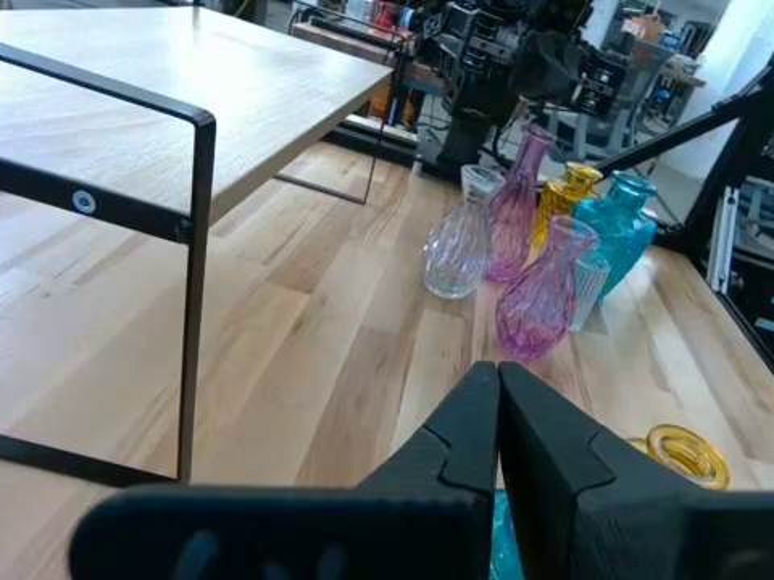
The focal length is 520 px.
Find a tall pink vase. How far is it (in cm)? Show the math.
Location: (513, 215)
Opposite edges: (498, 280), (532, 126)
Span in the image = sqrt((532 - 498)^2 + (280 - 126)^2) = 158 px
True span ≈ 14.9 cm
Distance from the camera = focal length * true span / span in the image = 520 * 14.9 / 158 = 49.0 cm
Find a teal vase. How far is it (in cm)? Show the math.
Location: (624, 227)
Opposite edges: (584, 200), (639, 255)
Span in the image = sqrt((639 - 584)^2 + (255 - 200)^2) = 78 px
True span ≈ 7.8 cm
Distance from the camera = focal length * true span / span in the image = 520 * 7.8 / 78 = 52.0 cm
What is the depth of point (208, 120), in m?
0.16
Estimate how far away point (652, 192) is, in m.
0.50
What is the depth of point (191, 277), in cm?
18.1
